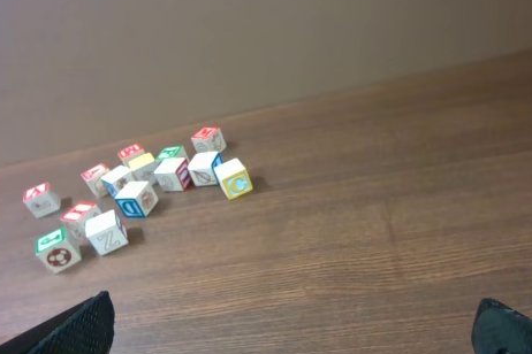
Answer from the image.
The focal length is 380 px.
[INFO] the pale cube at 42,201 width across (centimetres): 3.6
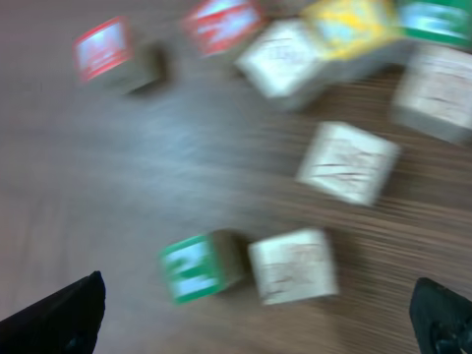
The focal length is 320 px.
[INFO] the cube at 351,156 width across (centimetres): 4.3
